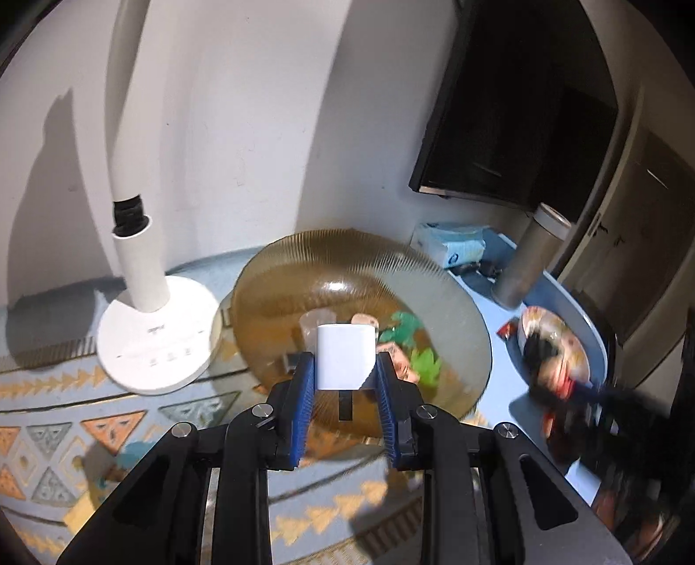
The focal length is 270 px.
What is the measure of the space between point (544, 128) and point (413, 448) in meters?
0.51

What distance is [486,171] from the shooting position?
12.68 inches

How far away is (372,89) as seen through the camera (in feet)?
0.92

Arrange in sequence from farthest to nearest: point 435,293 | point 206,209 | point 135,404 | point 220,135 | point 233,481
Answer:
point 435,293
point 206,209
point 220,135
point 135,404
point 233,481

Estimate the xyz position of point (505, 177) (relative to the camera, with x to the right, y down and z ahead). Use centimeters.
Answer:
(24.8, -16.7, 35.2)

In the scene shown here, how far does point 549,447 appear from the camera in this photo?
23.4 centimetres

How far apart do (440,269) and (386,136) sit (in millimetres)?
201

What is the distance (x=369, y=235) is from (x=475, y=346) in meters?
0.20

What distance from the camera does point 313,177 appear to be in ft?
1.11

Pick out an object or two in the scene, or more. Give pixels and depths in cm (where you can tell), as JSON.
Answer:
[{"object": "tissue box", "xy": [452, 247], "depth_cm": 45.4}, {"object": "round snack packet", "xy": [553, 344]}, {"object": "grey cylindrical tumbler", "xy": [529, 260], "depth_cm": 39.1}, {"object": "white desk lamp", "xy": [157, 344], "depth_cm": 22.1}, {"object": "white plug adapter", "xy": [345, 356], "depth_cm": 11.1}, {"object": "ribbed amber glass bowl", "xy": [456, 300]}]

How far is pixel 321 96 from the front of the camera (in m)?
0.27

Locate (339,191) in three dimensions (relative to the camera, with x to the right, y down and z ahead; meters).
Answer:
(-0.012, -0.130, 0.372)

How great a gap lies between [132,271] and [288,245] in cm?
18.3

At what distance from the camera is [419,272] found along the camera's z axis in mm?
361

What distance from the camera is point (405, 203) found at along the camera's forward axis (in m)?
0.45

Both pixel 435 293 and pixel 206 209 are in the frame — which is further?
pixel 435 293

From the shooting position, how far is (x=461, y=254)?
477 mm

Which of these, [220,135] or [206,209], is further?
[206,209]
